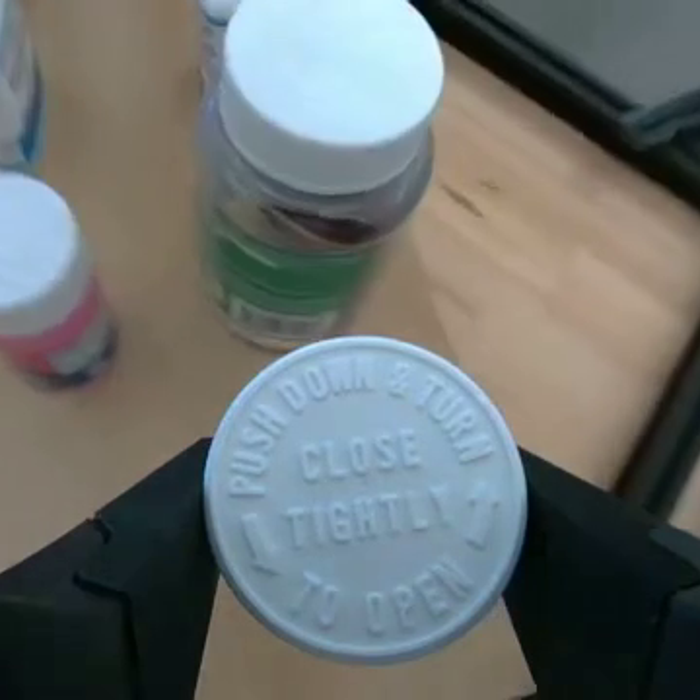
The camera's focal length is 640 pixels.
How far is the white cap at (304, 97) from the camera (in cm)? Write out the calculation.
Actual span ≈ 4.8 cm
Endpoints: (218, 97), (438, 97)
Apparent span = 438 − 218 = 220 px
Depth = focal length × actual span / apparent span = 640 × 4.8 / 220 = 14.0 cm
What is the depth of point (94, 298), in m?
0.19
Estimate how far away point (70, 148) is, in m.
0.26
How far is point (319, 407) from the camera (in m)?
0.09
